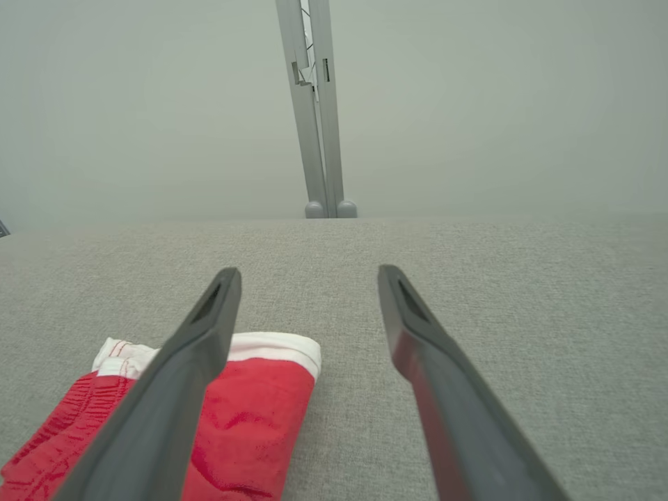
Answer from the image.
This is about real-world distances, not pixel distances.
Quick check: how far is pixel <483, 193> from pixel <361, 478>?

58.4 cm

Say the depth of pixel <584, 266>.

30.7 cm

Tell me which of pixel <483, 193> and pixel <361, 478> sits nearer to the lens.

Pixel <361, 478>

